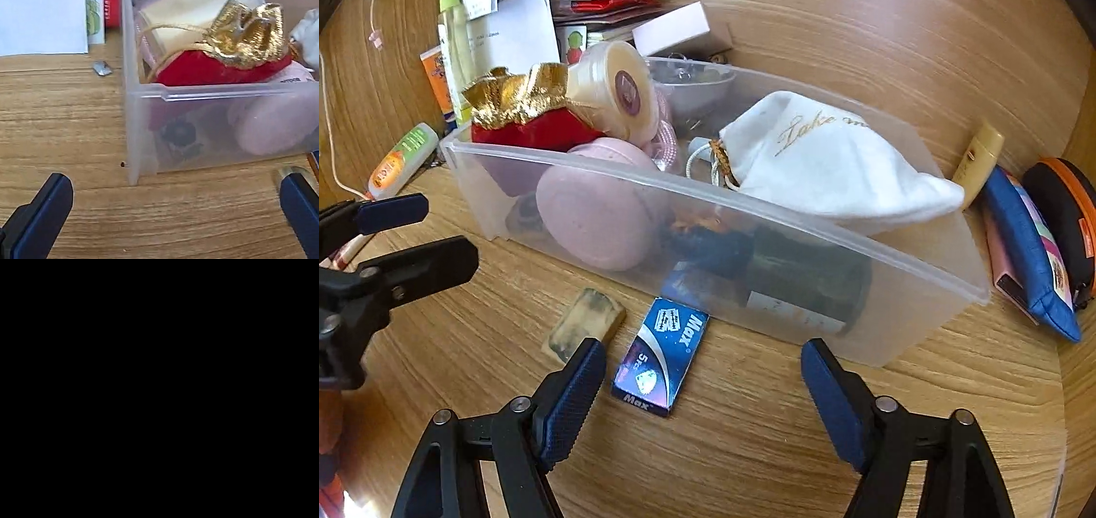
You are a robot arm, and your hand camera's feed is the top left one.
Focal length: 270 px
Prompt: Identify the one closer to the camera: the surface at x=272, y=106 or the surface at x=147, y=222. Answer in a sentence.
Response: The surface at x=272, y=106 sits closer.

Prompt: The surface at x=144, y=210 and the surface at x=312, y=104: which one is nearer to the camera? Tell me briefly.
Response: The surface at x=312, y=104, by the look of it.

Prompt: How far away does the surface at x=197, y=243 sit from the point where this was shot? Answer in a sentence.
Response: The surface at x=197, y=243 sits about 13.8 cm away.

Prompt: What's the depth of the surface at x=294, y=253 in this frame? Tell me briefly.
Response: 13.4 cm.

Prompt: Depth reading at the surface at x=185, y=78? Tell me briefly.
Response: About 10.8 cm from the camera.

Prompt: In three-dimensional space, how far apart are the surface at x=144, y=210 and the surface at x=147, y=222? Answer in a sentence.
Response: The distance is about 0.7 cm.

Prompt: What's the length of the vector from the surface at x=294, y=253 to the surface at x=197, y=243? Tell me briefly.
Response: About 5.7 cm.

